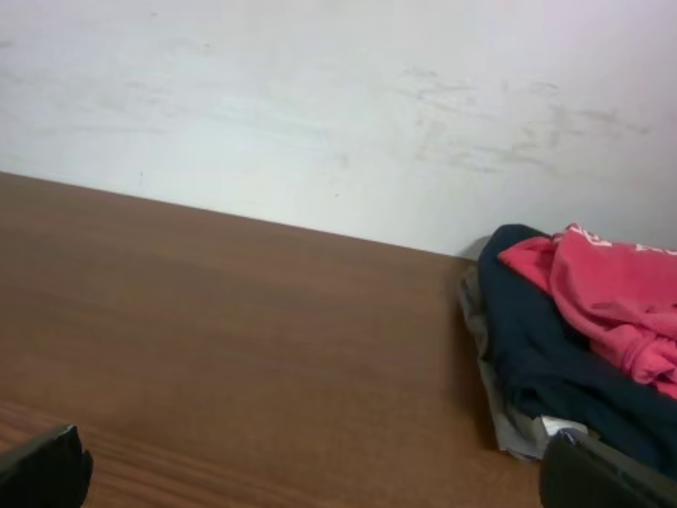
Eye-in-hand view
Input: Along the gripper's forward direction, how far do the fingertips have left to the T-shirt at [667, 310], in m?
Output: roughly 0.234m
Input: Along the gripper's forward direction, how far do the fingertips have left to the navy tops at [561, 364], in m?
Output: roughly 0.198m
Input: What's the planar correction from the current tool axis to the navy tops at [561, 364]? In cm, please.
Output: right 16.2cm, down 11.9cm
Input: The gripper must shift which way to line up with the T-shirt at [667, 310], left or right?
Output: right
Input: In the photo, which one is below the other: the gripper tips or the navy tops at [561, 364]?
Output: the gripper tips
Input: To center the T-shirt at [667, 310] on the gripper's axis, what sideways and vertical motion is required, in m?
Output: right 0.250m, down 0.098m
